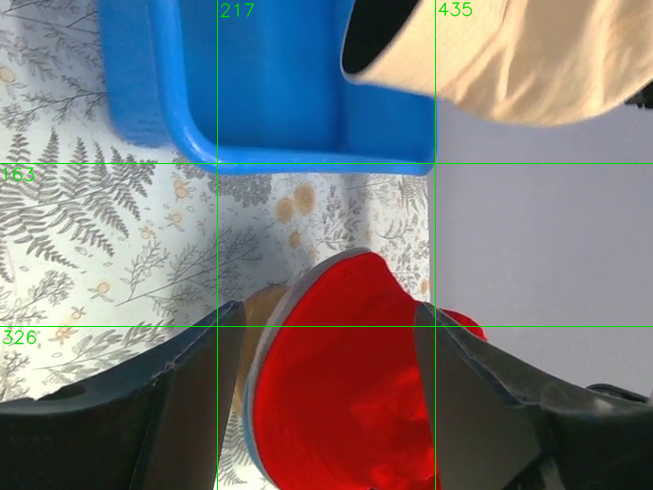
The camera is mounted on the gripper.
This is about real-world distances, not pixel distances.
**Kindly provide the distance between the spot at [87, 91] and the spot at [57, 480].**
about 34.7 centimeters

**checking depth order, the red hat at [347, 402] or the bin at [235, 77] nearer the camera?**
the red hat

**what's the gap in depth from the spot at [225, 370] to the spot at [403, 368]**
about 19.9 centimeters

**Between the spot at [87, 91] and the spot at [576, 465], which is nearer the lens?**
the spot at [576, 465]

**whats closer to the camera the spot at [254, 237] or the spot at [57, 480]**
the spot at [57, 480]

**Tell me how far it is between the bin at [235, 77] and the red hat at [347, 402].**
about 33.6 centimeters

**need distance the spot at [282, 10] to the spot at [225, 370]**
about 49.0 centimeters

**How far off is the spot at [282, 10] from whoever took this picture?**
about 50.6 centimeters

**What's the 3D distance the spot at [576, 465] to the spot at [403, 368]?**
about 27.9 centimeters

